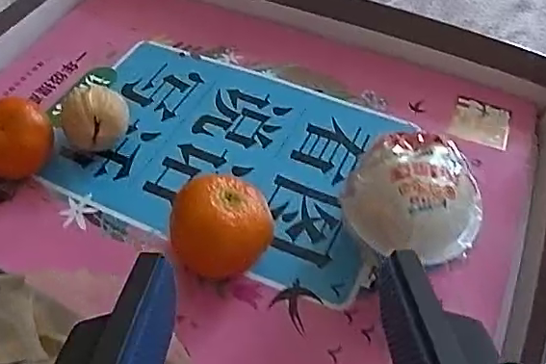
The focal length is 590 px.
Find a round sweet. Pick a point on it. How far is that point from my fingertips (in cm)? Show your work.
Where the fingertips would meet: at (286, 279), depth ≈ 12.9 cm
Round sweet: at (413, 195), depth ≈ 19.7 cm
Forward = object depth - fingertip depth = 19.7 - 12.9 = 6.8 cm
Right of the fingertips ≈ 4.4 cm
Down from the fingertips ≈ -0.9 cm
Total distance = sqrt(forward^2 + right^2 + down^2) = sqrt(6.8^2 + 4.4^2 + (-0.9)^2) = 8.1 cm
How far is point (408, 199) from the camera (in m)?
0.197
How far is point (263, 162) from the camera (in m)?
0.273
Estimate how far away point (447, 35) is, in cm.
31.7
